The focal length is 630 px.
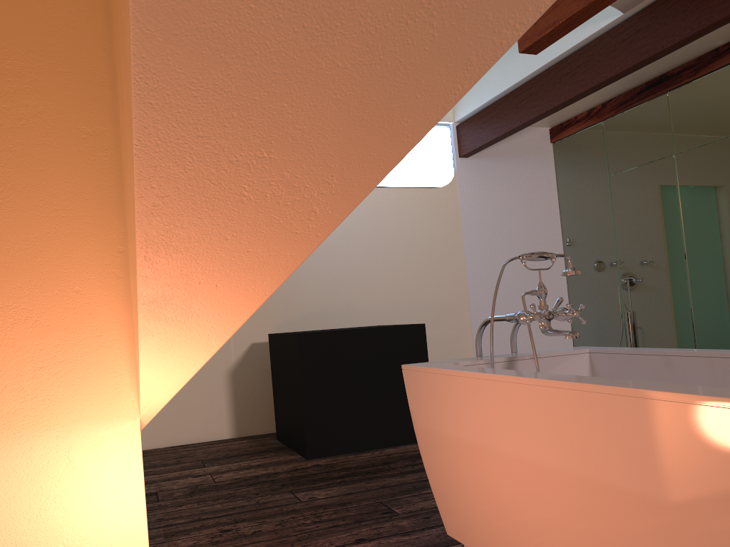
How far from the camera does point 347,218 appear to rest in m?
5.20

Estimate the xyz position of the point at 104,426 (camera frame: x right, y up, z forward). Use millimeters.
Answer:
(-693, -341, 1680)

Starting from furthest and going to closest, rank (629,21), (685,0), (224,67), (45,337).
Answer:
(629,21)
(685,0)
(45,337)
(224,67)

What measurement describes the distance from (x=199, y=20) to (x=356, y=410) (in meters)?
3.34

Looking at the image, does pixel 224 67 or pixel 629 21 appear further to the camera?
pixel 629 21

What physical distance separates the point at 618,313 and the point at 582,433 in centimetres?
430

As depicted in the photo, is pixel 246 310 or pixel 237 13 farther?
pixel 246 310

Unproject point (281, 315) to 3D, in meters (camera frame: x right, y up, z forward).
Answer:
(-0.65, -0.13, 4.94)

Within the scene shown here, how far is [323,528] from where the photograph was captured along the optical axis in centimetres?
255

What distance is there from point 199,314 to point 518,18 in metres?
0.84

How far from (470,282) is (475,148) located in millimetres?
1152

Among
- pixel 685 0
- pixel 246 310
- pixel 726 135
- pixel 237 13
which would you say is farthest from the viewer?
pixel 726 135

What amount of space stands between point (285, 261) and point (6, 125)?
96 centimetres

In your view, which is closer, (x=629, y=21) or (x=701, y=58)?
(x=629, y=21)

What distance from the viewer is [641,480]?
1246 millimetres

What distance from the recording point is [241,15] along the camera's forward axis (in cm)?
78

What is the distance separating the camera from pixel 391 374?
4.04 metres

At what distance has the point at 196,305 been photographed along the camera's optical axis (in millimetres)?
1300

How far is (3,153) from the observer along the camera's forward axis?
164cm

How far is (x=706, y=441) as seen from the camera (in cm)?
109

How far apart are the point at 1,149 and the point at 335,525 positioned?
1816mm

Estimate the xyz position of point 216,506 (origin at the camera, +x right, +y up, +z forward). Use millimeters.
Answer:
(-702, -980, 2985)

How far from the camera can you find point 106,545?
1.68m
